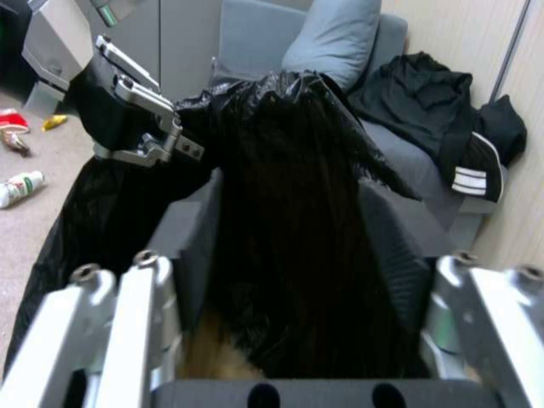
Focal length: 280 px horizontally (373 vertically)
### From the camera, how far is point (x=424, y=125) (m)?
0.728 meters

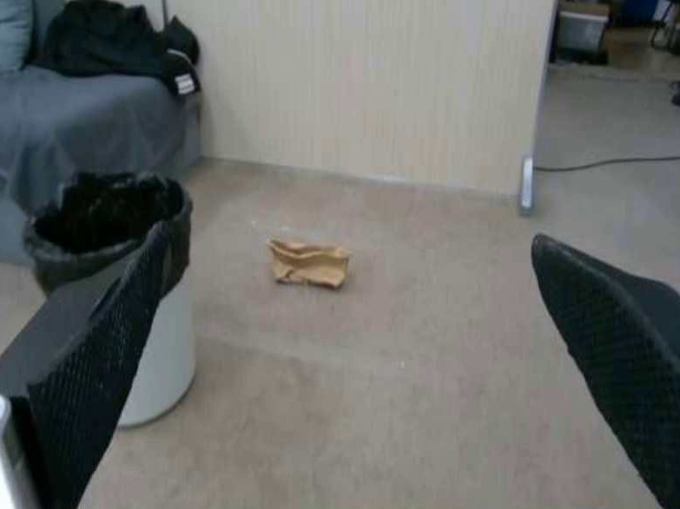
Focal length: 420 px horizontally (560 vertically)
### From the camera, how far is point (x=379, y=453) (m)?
0.662 meters

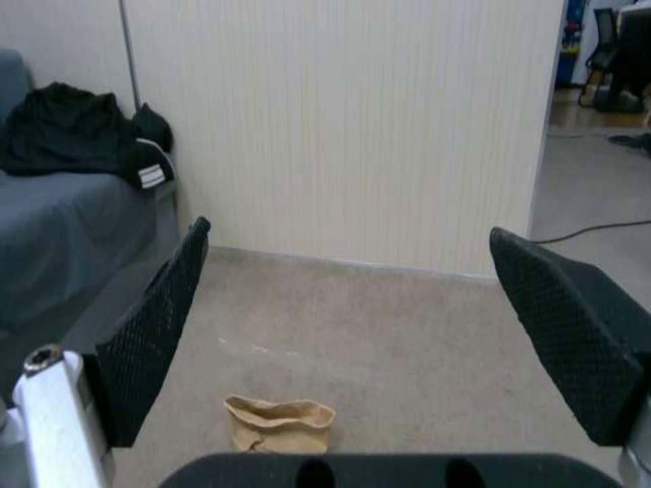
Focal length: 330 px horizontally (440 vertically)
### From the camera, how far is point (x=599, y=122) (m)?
3.298 meters

